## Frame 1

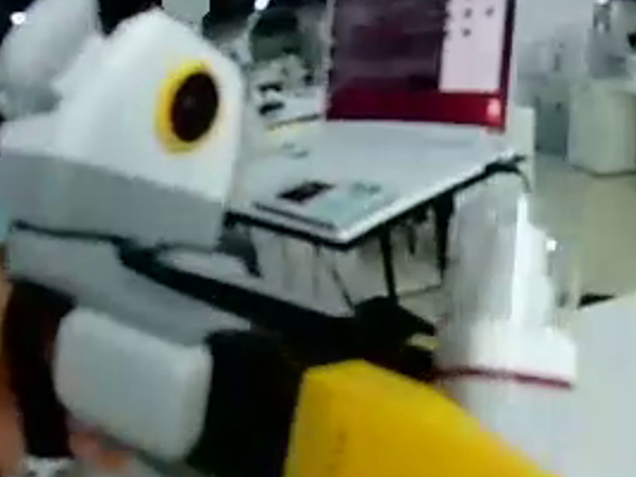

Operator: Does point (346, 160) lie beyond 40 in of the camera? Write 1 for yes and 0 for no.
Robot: 0
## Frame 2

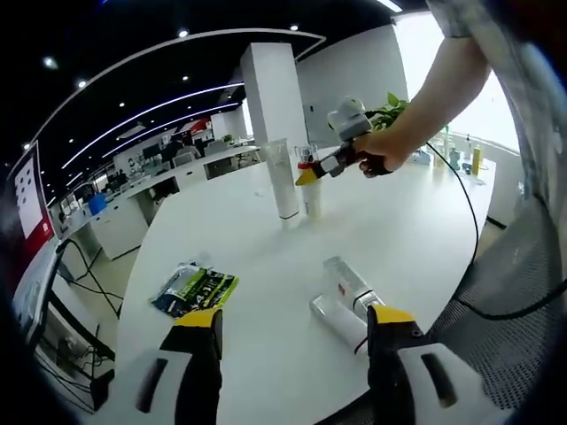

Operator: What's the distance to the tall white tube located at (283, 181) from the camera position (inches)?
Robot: From the viewpoint of this photo, the tall white tube located at (283, 181) is 13.6 in away.
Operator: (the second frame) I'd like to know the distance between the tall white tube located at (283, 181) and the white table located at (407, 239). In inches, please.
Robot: The distance of the tall white tube located at (283, 181) from the white table located at (407, 239) is about 10.3 in.
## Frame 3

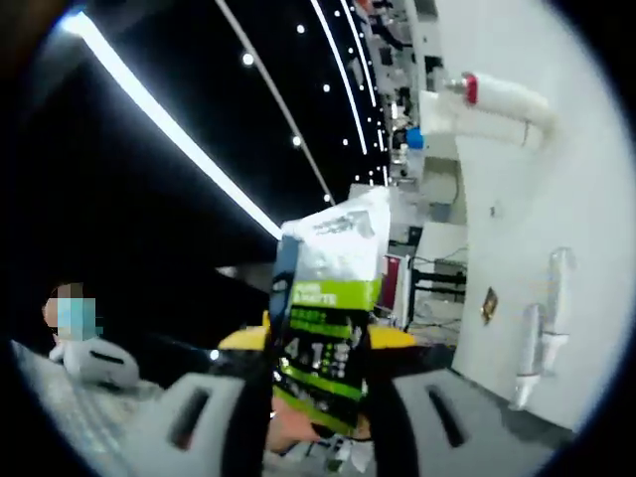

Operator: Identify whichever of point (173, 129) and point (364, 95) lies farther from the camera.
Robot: Of point (173, 129) and point (364, 95), the one farther from the camera is point (364, 95).
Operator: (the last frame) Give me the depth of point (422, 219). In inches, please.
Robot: The camera sees point (422, 219) at a depth of 166.3 in.
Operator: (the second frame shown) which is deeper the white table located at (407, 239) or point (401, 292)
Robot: For the white table located at (407, 239) versus point (401, 292), the deeper object is the white table located at (407, 239).
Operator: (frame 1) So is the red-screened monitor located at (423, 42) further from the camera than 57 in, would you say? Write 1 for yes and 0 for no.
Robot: 0
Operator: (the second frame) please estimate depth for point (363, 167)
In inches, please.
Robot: Point (363, 167) is at a depth of 13.3 in.
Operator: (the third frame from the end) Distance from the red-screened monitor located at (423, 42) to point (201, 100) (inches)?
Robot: Taking depth into account, point (201, 100) and the red-screened monitor located at (423, 42) are 20.6 in apart.
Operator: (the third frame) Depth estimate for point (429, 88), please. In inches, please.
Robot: Point (429, 88) has a depth from the camera of 79.7 in.
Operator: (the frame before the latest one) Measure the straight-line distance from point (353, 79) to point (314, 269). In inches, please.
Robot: distance from point (353, 79) to point (314, 269) is roughly 124.6 in
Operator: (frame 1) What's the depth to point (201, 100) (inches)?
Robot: Relative to the camera, point (201, 100) sits at a depth of 5.7 in.
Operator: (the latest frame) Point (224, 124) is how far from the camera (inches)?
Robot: Point (224, 124) lies at roughly 84.0 in from the camera.
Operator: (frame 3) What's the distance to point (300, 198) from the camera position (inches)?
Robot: Point (300, 198) appears at a camera distance of 148.9 in.
